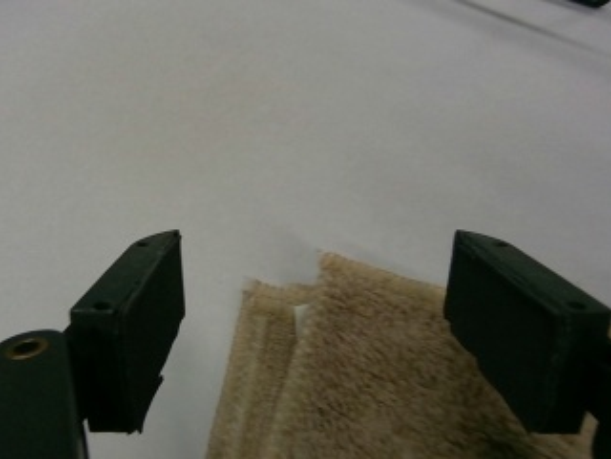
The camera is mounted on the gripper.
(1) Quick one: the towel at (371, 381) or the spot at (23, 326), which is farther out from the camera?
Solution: The spot at (23, 326)
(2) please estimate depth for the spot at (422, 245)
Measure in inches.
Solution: 5.8 in
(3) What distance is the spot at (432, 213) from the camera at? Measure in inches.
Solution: 6.1 in
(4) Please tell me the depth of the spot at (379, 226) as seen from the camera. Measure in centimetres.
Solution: 15.3 cm
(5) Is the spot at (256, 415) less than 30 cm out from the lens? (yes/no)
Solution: Yes
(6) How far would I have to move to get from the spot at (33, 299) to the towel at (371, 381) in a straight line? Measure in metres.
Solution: 0.129 m
